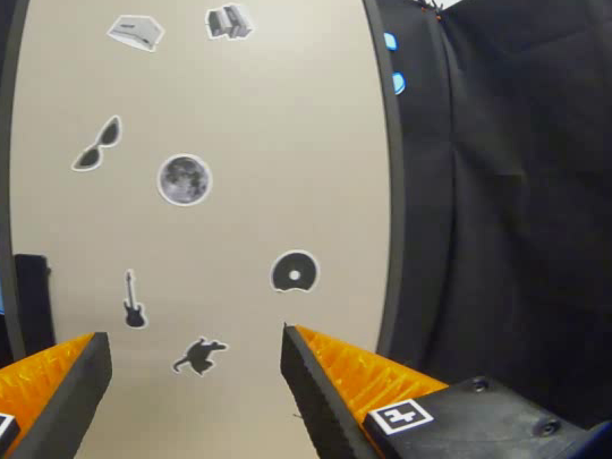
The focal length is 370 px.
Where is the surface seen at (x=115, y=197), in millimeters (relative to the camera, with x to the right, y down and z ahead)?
(-152, -27, 270)

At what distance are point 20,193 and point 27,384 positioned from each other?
234 millimetres

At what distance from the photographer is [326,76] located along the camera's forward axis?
1.031 feet

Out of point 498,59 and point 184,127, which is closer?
point 184,127

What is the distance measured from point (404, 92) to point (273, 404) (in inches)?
37.67

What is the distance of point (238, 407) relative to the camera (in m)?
0.336

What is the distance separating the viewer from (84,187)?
0.852 ft

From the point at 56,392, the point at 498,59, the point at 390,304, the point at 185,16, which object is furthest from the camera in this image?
the point at 498,59

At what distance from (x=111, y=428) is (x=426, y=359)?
3.550 ft

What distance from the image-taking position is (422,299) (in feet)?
3.632

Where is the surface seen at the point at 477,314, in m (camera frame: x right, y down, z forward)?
(0.549, 0.312, 1.048)

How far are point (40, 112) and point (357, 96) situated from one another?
0.944 feet

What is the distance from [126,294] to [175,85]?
20.9 cm

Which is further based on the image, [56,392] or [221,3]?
[221,3]

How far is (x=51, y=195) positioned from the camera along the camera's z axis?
0.251m

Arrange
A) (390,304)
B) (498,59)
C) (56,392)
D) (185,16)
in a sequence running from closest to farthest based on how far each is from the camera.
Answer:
(56,392)
(185,16)
(390,304)
(498,59)

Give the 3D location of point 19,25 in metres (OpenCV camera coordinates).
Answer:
(-0.250, -0.212, 0.213)

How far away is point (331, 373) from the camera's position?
12.2 centimetres

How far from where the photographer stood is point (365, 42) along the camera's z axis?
324 mm

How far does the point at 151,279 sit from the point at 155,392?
0.447 ft

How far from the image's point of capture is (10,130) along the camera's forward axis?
0.230m

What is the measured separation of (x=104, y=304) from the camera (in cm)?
27.9
